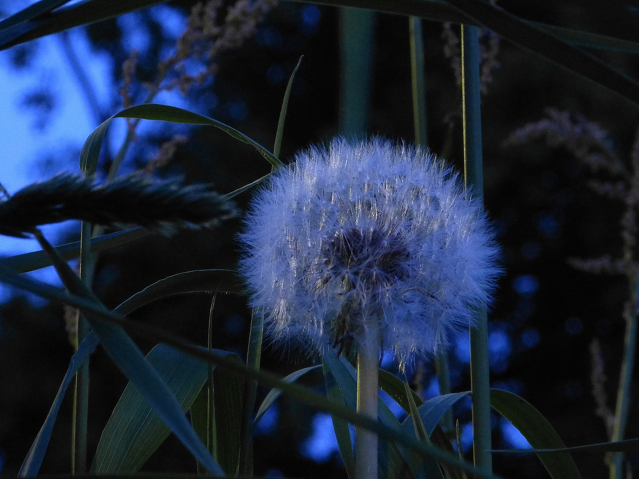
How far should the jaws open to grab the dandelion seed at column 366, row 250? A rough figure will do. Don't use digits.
five centimetres
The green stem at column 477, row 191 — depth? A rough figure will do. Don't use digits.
nineteen centimetres
